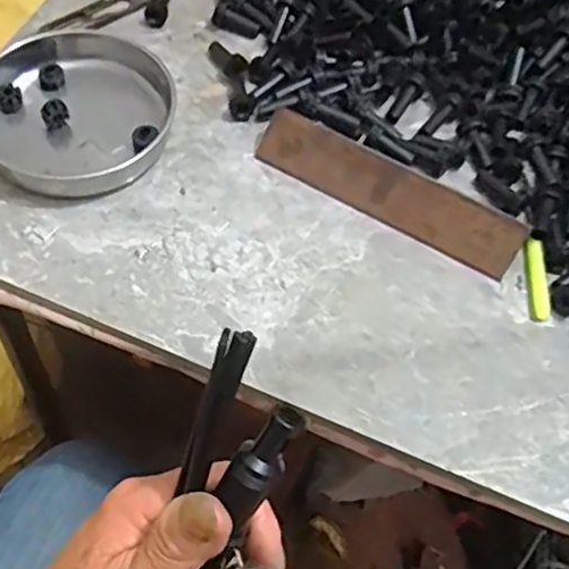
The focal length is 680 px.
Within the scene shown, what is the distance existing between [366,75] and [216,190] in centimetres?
15.2

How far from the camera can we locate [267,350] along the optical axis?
0.417 meters

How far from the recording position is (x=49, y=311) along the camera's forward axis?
1.382ft

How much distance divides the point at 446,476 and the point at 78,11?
0.456 m

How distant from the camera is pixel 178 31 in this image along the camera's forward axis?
0.575 m

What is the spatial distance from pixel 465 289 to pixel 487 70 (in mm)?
189

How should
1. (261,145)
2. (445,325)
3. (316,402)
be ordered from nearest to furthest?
1. (316,402)
2. (445,325)
3. (261,145)

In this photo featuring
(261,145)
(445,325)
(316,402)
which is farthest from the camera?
(261,145)

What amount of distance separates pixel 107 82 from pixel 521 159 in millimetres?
302

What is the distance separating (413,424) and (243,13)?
36.4 cm

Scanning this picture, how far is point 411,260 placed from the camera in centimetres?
47.0

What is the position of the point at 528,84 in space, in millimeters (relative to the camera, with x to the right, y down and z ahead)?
(172, -141, 563)

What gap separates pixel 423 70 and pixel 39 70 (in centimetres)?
28.8

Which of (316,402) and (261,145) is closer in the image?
(316,402)

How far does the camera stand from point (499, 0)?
594 mm

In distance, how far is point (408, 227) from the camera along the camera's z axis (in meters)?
0.479

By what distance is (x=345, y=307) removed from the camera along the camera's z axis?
17.44 inches

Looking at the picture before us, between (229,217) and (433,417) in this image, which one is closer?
(433,417)

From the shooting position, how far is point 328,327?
0.431m

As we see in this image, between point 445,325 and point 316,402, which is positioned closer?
point 316,402

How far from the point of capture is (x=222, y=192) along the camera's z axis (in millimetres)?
486

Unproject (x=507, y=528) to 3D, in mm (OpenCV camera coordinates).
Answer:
(362, 412, 1165)

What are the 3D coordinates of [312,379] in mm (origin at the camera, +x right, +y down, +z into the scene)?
(15, 58, 410)
